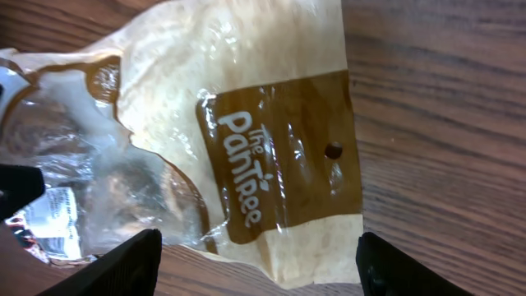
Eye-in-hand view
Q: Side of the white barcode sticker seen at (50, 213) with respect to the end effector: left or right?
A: left
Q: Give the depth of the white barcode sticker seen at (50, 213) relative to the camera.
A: about 15.7 cm
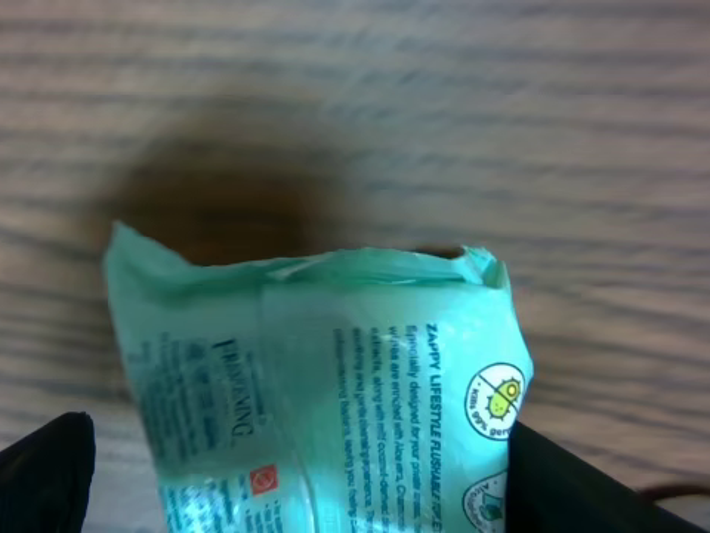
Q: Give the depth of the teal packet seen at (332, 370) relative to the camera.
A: about 7.8 cm
